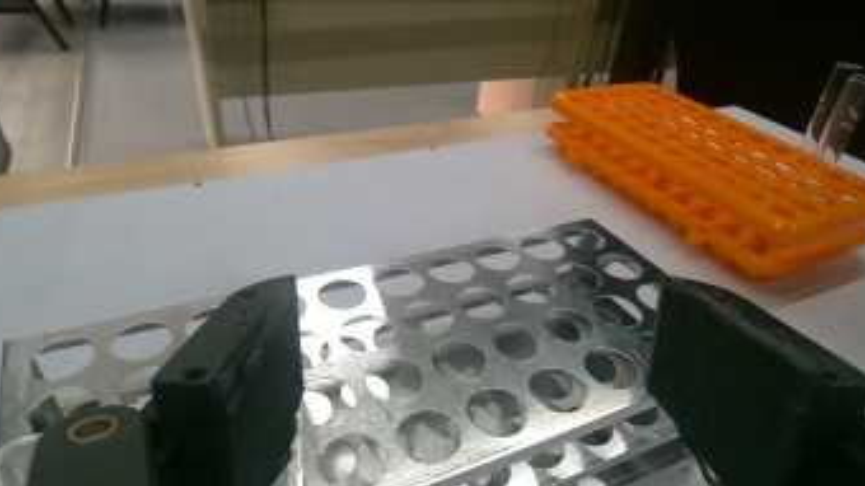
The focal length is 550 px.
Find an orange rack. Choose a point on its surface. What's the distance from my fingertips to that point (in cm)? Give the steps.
Where the fingertips would meet: pixel (468, 315), depth ≈ 11.2 cm
Orange rack: pixel (767, 207), depth ≈ 34.3 cm
Forward = object depth - fingertip depth = 34.3 - 11.2 = 23.1 cm
Right of the fingertips ≈ 20.8 cm
Down from the fingertips ≈ -6.3 cm
Distance = sqrt(forward^2 + right^2 + down^2) = sqrt(23.1^2 + 20.8^2 + (-6.3)^2) = 31.7 cm
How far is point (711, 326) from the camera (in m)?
0.088
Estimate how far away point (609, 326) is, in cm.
20.3
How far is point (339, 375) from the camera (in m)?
0.175
